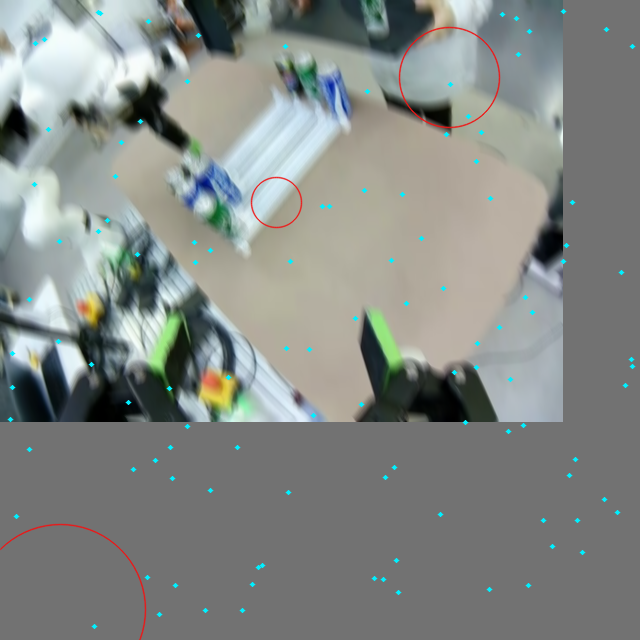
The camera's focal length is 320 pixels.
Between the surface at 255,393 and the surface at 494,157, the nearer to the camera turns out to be the surface at 494,157.
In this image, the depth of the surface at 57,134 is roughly 3526 mm.
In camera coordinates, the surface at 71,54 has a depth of 323 mm.
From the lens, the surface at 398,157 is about 628 mm away.
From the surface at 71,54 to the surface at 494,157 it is 758 mm.
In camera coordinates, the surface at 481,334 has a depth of 436 mm.
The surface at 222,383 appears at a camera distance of 648 mm.
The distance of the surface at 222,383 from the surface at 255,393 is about 87 mm.
